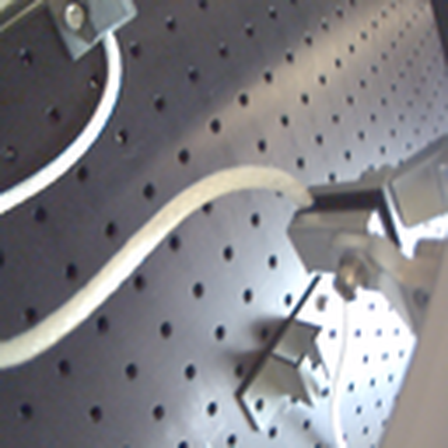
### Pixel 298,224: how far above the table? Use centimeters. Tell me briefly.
Its height is 8.1 cm.

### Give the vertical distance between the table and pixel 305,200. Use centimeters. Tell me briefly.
It's 8.0 cm up.

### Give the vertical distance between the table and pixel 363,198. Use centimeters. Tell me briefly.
Its height is 10.0 cm.

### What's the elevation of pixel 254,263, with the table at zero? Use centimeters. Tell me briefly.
It's 0.0 cm up.

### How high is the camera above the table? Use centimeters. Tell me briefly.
It's 17.2 cm up.

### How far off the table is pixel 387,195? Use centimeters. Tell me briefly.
Its height is 11.0 cm.

